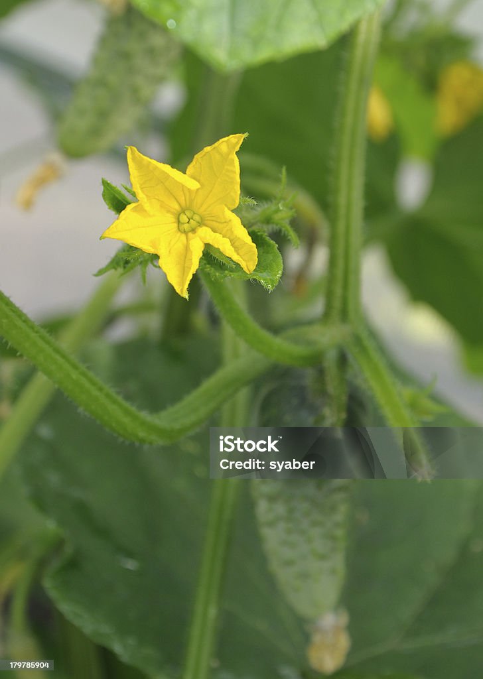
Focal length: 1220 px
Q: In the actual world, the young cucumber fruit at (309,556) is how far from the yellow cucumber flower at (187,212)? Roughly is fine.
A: 5 inches
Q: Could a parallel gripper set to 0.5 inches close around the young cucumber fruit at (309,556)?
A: no
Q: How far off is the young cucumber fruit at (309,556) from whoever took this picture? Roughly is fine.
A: 14 inches
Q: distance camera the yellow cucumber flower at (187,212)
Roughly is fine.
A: 11 inches
